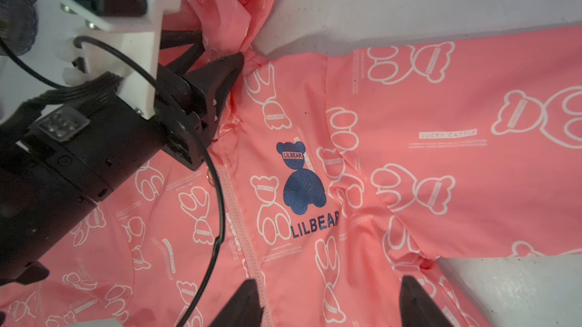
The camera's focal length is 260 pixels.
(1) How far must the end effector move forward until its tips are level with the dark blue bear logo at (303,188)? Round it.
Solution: 14 centimetres
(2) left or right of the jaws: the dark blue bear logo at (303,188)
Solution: Left
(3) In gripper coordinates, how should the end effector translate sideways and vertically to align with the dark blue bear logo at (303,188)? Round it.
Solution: Left 2 centimetres / down 6 centimetres
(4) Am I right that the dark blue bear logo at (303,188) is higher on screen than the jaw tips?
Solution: Yes
